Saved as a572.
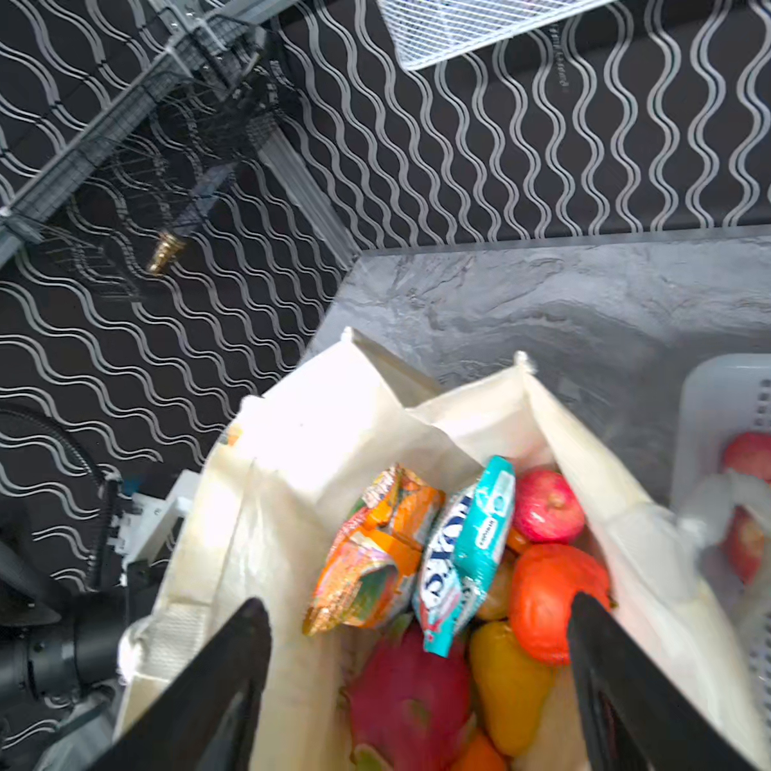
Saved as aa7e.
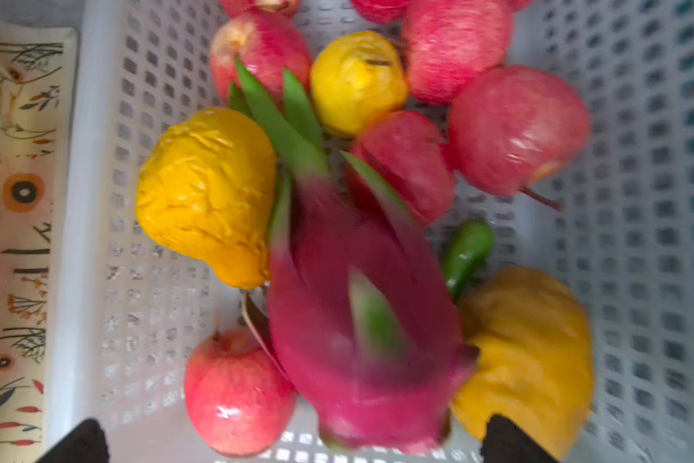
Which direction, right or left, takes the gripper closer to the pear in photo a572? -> right
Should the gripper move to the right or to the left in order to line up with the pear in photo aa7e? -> left
